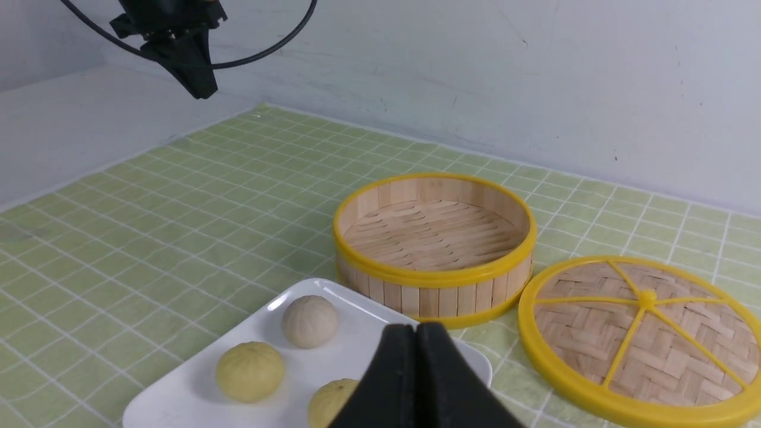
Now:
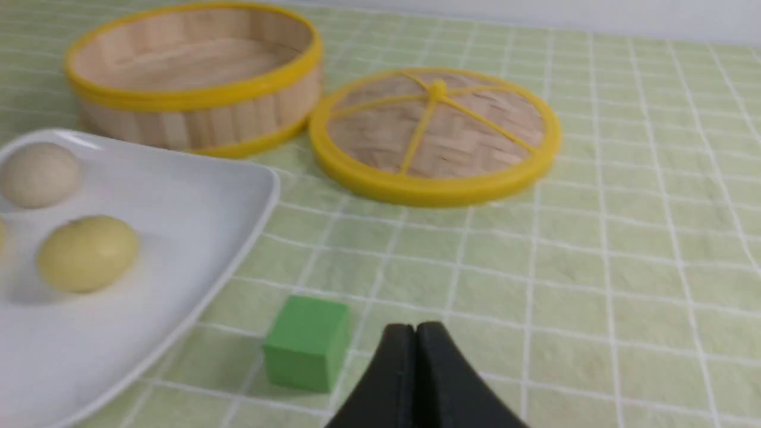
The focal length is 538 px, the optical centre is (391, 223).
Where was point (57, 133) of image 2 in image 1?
[324, 288]
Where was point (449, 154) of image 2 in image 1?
[654, 374]
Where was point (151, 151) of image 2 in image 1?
[389, 313]
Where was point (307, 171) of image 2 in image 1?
[512, 354]
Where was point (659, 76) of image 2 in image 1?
out of view
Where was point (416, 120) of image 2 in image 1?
[623, 328]
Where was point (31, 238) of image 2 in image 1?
[296, 377]
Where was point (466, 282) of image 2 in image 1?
out of view
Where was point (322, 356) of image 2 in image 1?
out of view
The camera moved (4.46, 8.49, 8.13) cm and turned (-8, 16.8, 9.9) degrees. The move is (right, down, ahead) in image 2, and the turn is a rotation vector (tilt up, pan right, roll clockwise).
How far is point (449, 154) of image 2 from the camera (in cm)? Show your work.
Same point in image 1: (654, 374)
Lens distortion: small
With the camera's turn undone = (654, 374) rotated by (8, -16.8, -9.9) degrees = (488, 256)
Disparity in y = 256 - 154 = 102 px
Pixels from centre = 256 - 223 = 33 px
Depth = (focal length * move down - pixels from centre * move ahead) / disparity = (538 * 8.49 - 33 * 8.13) / 102 = (4567.62 - 268.29) / 102 = 4299.33 / 102 = 42.2 cm
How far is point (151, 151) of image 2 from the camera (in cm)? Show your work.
Same point in image 1: (389, 313)
Lens distortion: small
With the camera's turn undone = (389, 313) rotated by (8, -16.8, -9.9) degrees = (238, 252)
Disparity in y = 252 - 151 = 101 px
Pixels from centre = 252 - 223 = 29 px
Depth = (focal length * move down - pixels from centre * move ahead) / disparity = (538 * 8.49 - 29 * 8.13) / 101 = (4567.62 - 235.77) / 101 = 4331.85 / 101 = 42.9 cm
